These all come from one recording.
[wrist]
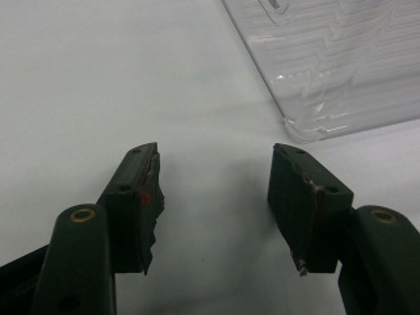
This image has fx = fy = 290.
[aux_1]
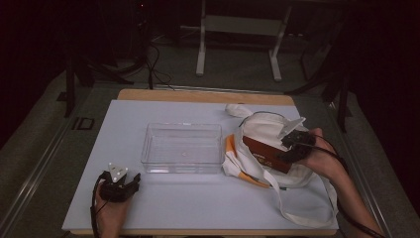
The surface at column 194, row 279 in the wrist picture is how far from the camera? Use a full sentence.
In camera coordinates, the surface at column 194, row 279 in the wrist picture has a depth of 9.9 cm.
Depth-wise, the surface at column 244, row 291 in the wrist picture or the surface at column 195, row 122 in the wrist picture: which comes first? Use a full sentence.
Of the surface at column 244, row 291 in the wrist picture and the surface at column 195, row 122 in the wrist picture, the shallower in depth is the surface at column 244, row 291 in the wrist picture.
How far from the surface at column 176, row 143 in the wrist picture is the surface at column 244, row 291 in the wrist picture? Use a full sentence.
The surface at column 176, row 143 in the wrist picture lies at a distance from the surface at column 244, row 291 in the wrist picture of about 6.4 cm.
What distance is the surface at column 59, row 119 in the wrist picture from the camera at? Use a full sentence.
From where the picture was taken, the surface at column 59, row 119 in the wrist picture is about 12.9 cm away.
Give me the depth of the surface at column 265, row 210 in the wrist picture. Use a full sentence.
The surface at column 265, row 210 in the wrist picture is at a depth of 11.1 cm.
